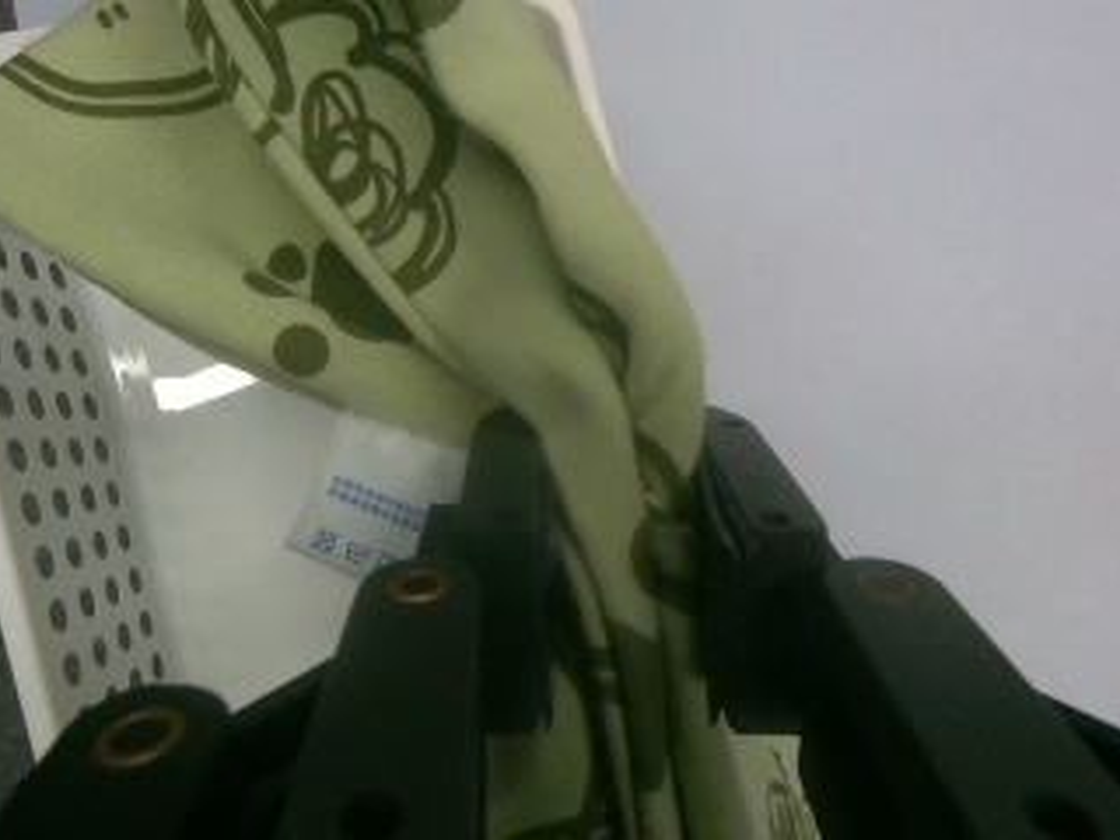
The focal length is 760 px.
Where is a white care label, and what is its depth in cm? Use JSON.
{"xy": [362, 519], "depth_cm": 12.3}
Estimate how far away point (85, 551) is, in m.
0.21
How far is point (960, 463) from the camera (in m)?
0.31
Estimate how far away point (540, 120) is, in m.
0.09
